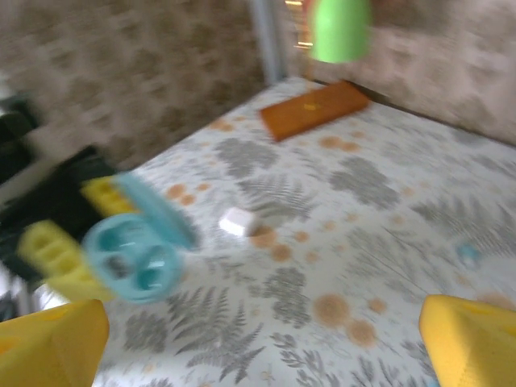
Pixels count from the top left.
Question: Which sideways direction is away from the pale-blue charging case @ x=133, y=249 for the gripper, left or right?
(A) left
(B) right
Answer: B

Question: I'm trying to figure out the layout here. Is the pale-blue charging case @ x=133, y=249 on the left or the right of the small white block @ x=239, y=222 in the photo?
(A) right
(B) left
Answer: B

Question: Which direction, right or left, would a robot push the small white block @ x=239, y=222 to get it to the leaf-printed table cloth @ x=376, y=203?
(A) left
(B) right
Answer: B

